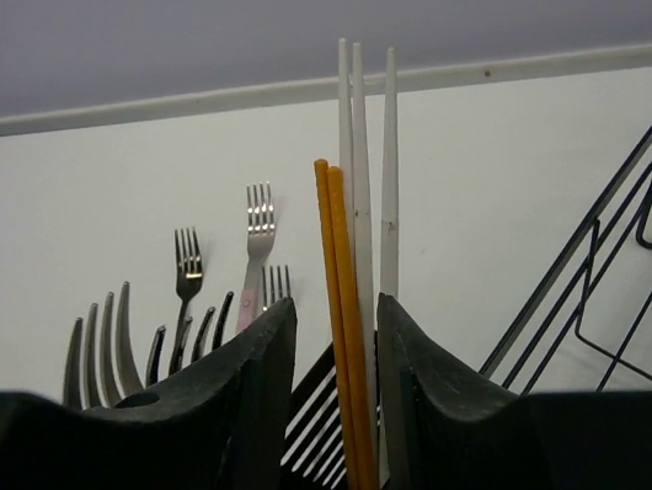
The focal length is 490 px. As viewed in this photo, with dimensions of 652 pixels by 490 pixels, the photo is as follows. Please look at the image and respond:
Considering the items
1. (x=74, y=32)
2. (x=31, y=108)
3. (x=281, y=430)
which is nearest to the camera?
(x=281, y=430)

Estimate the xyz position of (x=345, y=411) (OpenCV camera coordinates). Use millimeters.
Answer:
(8, 65, 188)

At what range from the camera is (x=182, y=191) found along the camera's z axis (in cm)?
48.6

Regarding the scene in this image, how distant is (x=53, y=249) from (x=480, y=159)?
1.362 ft

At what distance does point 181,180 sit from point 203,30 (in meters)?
0.16

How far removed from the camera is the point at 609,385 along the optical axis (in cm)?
29.3

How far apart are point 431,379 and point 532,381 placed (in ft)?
0.85

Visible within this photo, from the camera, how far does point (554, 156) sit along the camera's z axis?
393 millimetres

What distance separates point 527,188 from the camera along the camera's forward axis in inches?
15.12

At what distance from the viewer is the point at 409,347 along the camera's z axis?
99mm

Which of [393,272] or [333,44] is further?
[333,44]

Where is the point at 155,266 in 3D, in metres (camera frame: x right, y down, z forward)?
(-0.152, 0.020, 0.443)

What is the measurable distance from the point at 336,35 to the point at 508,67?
0.577ft

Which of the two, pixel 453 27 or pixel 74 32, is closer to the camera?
pixel 453 27

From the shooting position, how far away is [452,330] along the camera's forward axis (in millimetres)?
340

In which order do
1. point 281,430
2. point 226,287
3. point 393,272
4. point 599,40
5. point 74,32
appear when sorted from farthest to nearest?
point 74,32 > point 599,40 > point 226,287 > point 393,272 > point 281,430

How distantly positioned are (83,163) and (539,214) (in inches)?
18.77

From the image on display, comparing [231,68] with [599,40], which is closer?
[599,40]

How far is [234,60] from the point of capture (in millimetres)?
534

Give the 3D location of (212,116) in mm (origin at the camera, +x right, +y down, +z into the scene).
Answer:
(-123, -140, 536)

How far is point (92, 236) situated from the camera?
0.48m

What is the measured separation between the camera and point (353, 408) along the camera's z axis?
0.18 m

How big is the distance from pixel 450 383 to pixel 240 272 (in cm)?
34.7
